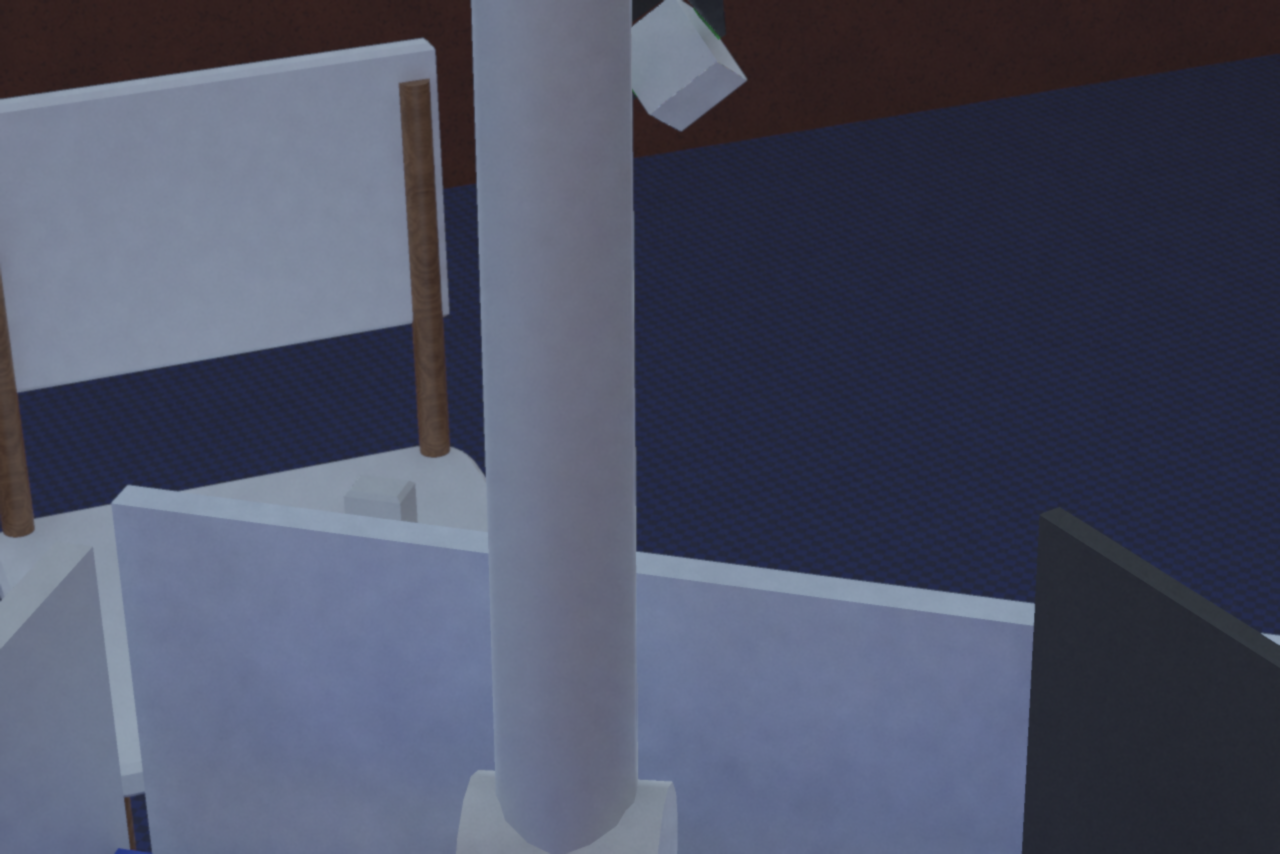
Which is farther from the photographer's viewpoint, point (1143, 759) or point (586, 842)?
point (586, 842)

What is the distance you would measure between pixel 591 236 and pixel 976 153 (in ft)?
10.994

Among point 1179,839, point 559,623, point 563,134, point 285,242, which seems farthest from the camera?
point 285,242

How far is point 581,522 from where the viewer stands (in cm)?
121.3

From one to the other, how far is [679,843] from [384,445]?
7.154ft

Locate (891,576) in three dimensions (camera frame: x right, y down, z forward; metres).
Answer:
(0.289, 0.172, 3.345)

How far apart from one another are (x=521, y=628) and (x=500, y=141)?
21.5 centimetres

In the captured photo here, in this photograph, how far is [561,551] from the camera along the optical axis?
1.218m

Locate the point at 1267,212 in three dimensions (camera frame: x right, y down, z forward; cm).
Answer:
(91.3, -31.2, 424.0)

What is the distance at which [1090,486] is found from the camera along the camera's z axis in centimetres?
352.4

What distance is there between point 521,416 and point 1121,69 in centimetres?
365.9

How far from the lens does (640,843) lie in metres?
1.273

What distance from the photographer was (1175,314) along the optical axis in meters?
3.944

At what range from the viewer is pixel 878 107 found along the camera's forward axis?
15.035 feet

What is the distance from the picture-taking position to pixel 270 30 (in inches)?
163.97

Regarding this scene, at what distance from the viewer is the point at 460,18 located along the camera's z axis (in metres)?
4.262

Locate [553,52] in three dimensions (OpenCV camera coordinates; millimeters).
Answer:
(-34, -146, 1134)

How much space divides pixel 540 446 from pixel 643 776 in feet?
1.120

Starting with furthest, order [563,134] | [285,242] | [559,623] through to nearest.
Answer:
[285,242]
[559,623]
[563,134]

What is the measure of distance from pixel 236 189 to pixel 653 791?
1.285 metres

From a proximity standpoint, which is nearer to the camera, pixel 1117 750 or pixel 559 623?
pixel 1117 750

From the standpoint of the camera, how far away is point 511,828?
1.282m

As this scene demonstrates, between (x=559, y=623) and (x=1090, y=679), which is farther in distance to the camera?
(x=559, y=623)
